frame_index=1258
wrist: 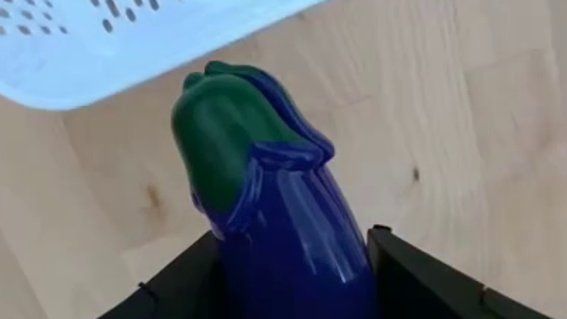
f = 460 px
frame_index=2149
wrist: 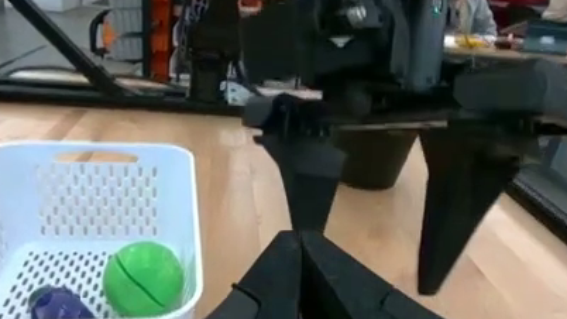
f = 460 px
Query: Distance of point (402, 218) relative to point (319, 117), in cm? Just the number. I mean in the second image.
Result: 24.4
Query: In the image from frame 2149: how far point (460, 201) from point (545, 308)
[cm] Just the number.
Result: 22.9
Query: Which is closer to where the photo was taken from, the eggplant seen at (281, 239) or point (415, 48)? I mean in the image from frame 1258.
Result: eggplant seen at (281, 239)
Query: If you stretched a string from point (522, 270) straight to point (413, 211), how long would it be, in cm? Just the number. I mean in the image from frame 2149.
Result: 11.4
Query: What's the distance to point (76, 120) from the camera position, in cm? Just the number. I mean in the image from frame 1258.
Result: 19.8
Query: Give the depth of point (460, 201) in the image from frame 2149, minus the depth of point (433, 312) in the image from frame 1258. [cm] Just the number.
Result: 12.6
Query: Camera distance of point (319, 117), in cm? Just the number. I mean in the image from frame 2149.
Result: 26.2
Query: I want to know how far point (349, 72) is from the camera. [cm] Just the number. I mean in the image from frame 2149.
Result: 20.6
